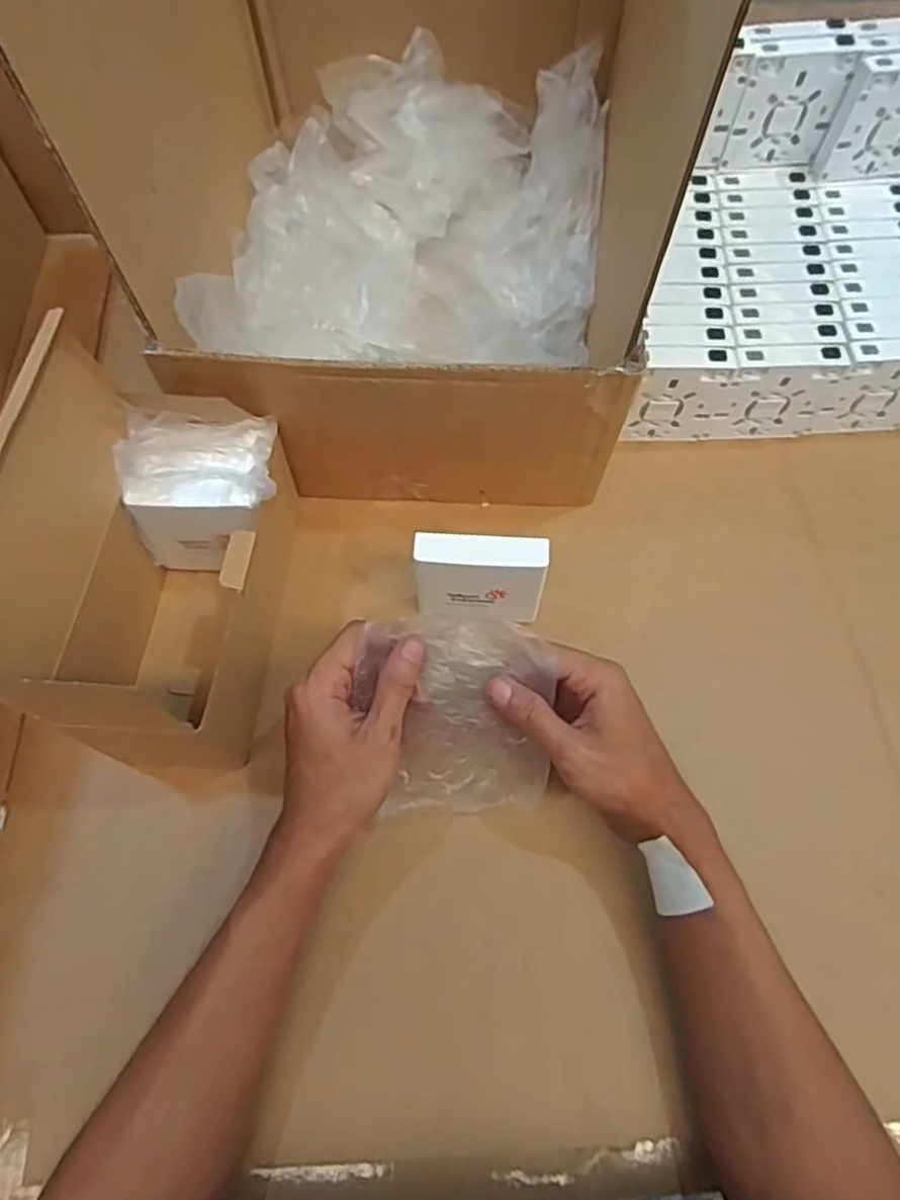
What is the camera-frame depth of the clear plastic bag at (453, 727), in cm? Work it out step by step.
Edge pixels: (349, 700), (554, 700)
Real size across the line of sight ≈ 12.5 cm
Apparent size = 554 - 349 = 205 px
Focal length ≈ 690 px
Depth = focal length · real size / apparent size = 690 · 12.5 / 205 = 42.1 cm
